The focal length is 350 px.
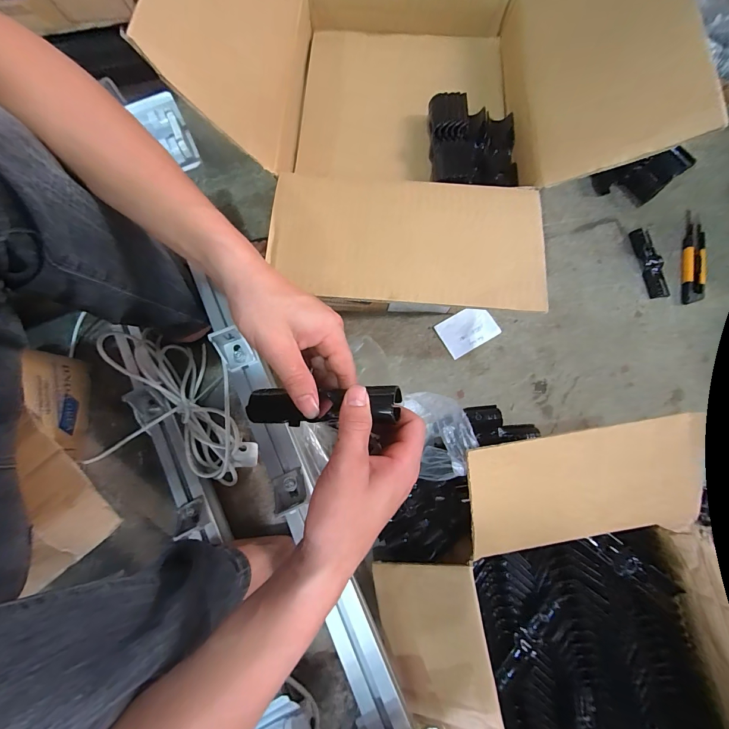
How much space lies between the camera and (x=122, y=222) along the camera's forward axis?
30.2 cm

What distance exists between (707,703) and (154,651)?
2.051ft

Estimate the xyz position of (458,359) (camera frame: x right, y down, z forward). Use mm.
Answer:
(160, -9, 589)

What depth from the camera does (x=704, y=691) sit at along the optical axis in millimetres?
423

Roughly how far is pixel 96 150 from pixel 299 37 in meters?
0.398

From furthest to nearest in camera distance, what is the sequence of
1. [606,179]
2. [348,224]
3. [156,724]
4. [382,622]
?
[606,179], [382,622], [348,224], [156,724]

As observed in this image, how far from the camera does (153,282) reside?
36.1cm

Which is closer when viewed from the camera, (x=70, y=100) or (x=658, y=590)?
(x=70, y=100)

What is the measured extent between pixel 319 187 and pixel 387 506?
1.017ft

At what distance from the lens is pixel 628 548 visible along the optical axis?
0.445 metres

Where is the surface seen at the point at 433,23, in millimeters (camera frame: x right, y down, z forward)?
(96, -473, 482)

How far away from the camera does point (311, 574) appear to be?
0.222 meters

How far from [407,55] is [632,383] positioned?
609 millimetres

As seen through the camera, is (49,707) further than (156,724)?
No

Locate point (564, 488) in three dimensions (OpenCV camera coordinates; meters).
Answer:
(0.220, 0.136, 0.382)

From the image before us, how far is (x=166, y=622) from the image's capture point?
0.255 metres

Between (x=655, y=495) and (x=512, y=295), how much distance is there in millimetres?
297

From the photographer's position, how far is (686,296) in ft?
1.970

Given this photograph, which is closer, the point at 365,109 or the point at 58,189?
the point at 58,189

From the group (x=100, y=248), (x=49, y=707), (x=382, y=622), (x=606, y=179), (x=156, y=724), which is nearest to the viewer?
(x=49, y=707)

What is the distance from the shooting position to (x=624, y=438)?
0.370 m

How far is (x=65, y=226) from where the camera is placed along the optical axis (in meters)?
0.244

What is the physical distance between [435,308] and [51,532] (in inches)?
24.00
